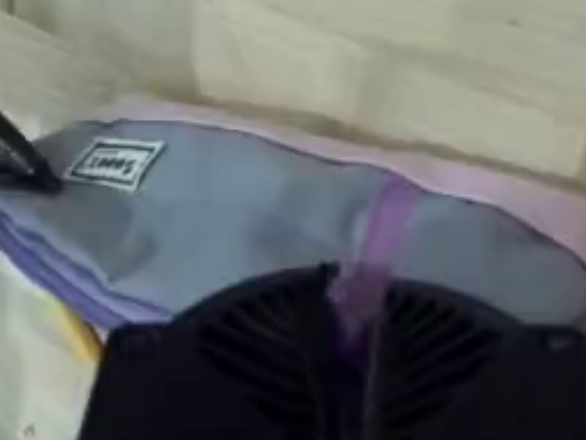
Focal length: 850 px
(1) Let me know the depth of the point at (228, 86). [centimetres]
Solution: Approx. 32.6 cm
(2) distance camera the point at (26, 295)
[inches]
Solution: Approx. 17.8 in
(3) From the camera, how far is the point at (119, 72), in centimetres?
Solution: Approx. 36.5 cm
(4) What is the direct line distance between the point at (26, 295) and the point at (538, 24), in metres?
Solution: Approx. 0.312 m
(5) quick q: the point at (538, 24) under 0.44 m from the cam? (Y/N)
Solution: Y
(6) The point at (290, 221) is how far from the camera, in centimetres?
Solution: Approx. 23.2 cm
